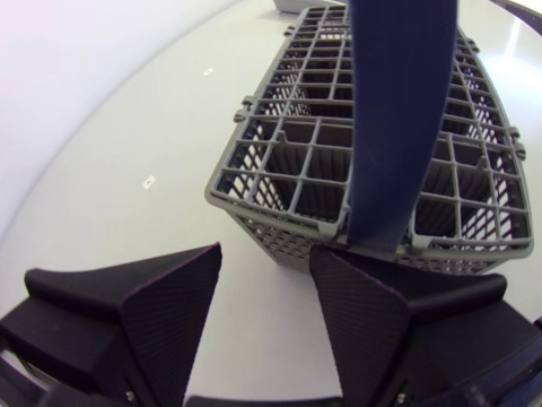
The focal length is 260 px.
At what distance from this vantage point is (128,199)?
298mm

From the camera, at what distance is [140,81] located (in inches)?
18.61

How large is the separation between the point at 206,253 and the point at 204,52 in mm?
500

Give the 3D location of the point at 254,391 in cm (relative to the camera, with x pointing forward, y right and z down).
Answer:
(16.4, -1.2, 15.0)

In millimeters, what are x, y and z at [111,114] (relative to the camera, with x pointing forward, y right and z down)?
(437, -335, -180)

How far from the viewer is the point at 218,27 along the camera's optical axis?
1.686ft

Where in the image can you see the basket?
(288,170)

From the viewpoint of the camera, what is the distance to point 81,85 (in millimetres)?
431

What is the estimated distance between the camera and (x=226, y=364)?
0.180 metres

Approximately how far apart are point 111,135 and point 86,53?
0.251m

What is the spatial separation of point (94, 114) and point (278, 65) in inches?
21.32

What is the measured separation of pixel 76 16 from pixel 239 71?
1.414 ft

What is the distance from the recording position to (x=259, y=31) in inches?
17.33

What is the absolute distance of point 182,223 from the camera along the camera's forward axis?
0.845 feet

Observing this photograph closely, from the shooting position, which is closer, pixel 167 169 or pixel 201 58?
pixel 167 169

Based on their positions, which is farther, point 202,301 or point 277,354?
point 277,354

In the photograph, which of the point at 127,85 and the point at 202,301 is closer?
the point at 202,301

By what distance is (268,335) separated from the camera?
0.185 m
